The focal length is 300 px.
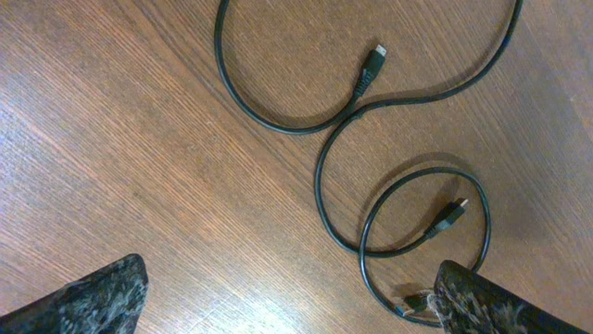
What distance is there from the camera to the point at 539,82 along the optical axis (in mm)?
308

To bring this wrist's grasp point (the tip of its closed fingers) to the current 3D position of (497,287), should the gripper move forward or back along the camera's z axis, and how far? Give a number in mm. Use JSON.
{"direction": "back", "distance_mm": 22}

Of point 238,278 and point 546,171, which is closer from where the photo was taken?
point 238,278

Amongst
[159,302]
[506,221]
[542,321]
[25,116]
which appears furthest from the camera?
[506,221]

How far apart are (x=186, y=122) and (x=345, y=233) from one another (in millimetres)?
169

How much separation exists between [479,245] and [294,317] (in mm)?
211

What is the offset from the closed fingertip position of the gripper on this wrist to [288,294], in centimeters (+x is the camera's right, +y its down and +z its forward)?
(-0.7, 8.3, 18.2)

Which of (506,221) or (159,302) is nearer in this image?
(159,302)

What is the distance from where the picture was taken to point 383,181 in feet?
0.927

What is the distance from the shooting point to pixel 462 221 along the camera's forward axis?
31.2 centimetres

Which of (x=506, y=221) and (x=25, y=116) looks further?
(x=506, y=221)

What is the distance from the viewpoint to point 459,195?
0.306m

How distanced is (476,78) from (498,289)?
0.901 ft

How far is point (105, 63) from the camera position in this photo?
215 millimetres

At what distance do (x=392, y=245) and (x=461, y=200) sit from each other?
0.283 feet

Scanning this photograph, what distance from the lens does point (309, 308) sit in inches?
11.20

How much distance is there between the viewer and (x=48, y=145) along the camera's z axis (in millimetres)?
214

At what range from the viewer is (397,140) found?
0.918 feet

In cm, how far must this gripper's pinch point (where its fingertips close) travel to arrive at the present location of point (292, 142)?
17.0

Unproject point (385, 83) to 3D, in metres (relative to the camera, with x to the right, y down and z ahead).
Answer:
(0.079, -0.076, 0.268)

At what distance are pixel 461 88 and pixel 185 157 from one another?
0.852 feet

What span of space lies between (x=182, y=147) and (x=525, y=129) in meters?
0.340

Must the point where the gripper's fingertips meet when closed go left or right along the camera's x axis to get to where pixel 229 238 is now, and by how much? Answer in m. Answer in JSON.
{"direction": "left", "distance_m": 0.057}

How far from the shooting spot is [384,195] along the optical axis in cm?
28.3

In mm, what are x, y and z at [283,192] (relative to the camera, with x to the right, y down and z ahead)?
(-12, 21, 261)

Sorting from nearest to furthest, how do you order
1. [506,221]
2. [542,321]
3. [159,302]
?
[542,321]
[159,302]
[506,221]

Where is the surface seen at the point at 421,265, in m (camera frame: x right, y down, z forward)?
(0.127, 0.101, 0.308)
